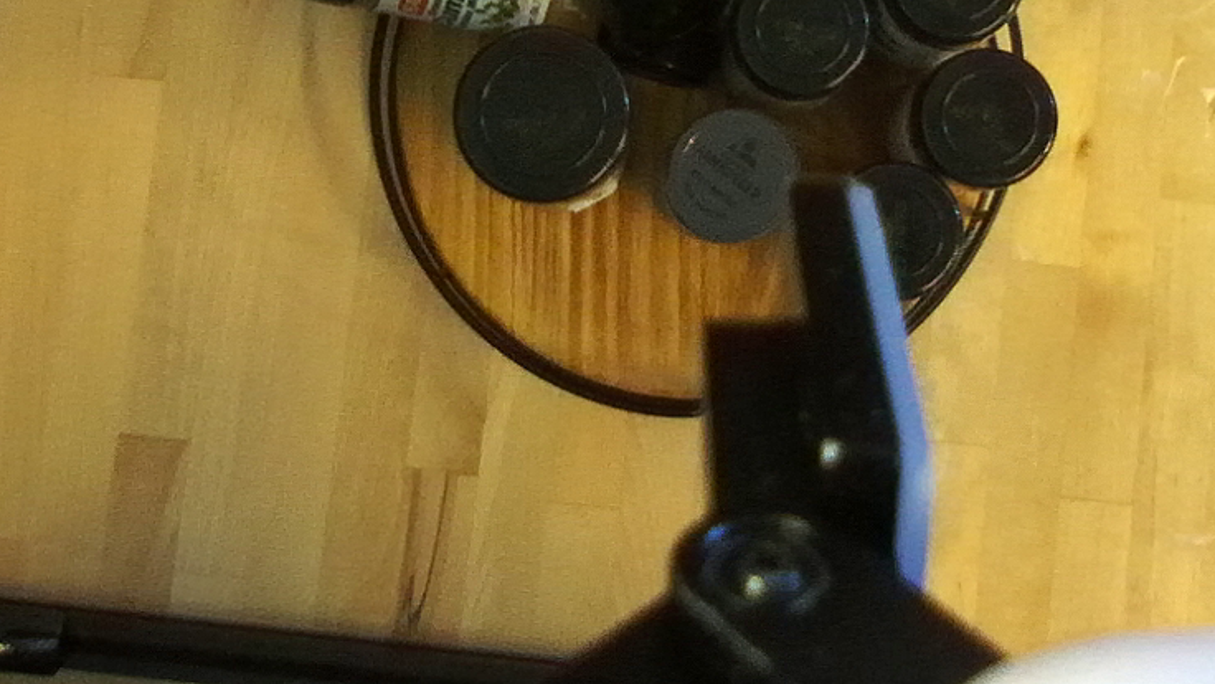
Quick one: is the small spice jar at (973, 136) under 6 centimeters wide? Yes.
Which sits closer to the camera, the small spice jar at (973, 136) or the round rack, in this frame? Between the small spice jar at (973, 136) and the round rack, the lens is nearest to the small spice jar.
